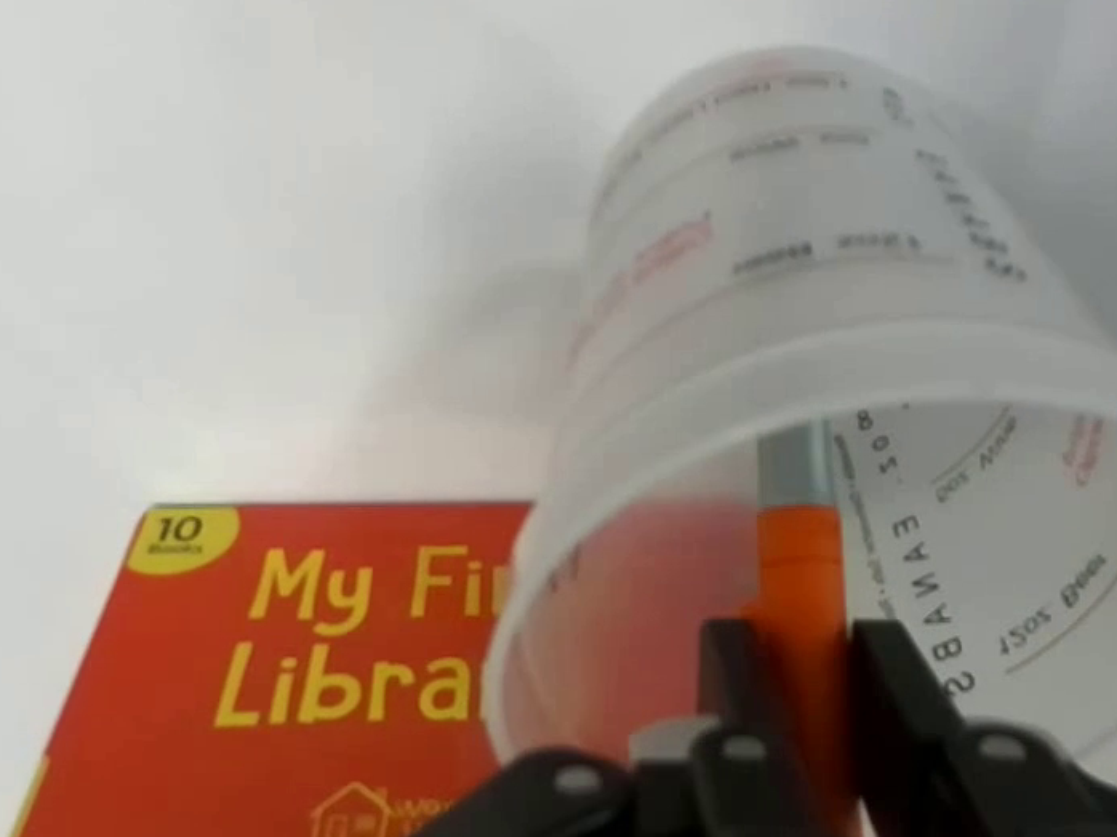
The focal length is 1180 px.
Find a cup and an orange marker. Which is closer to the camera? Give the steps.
Cup: at (786, 250), depth ≈ 13.8 cm
Orange marker: at (800, 559), depth ≈ 16.5 cm
Depths: 13.8 < 16.5
Answer: cup
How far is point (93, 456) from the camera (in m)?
0.25
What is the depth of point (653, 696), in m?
0.18
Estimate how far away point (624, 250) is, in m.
0.17
